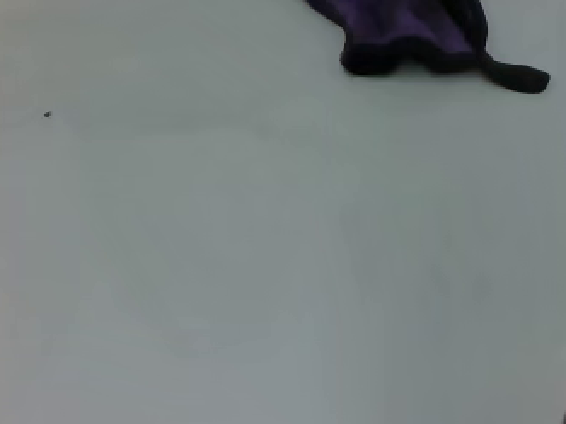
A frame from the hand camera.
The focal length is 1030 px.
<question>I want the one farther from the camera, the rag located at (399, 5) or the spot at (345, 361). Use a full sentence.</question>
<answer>In this photo, of the rag located at (399, 5) and the spot at (345, 361), the more distant one is the rag located at (399, 5).</answer>
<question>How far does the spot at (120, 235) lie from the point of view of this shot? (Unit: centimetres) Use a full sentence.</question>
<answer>Relative to the camera, the spot at (120, 235) sits at a depth of 55.0 centimetres.</answer>
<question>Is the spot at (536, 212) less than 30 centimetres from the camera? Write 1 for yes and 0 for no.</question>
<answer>0</answer>
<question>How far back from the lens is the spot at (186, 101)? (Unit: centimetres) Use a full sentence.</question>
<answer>The range from the camera to the spot at (186, 101) is 59.6 centimetres.</answer>
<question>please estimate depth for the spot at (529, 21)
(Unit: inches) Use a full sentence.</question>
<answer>From the viewpoint of this photo, the spot at (529, 21) is 24.4 inches away.</answer>
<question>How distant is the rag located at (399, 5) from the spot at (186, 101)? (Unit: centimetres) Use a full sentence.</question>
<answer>distance from the spot at (186, 101) to the rag located at (399, 5) is roughly 13.9 centimetres</answer>
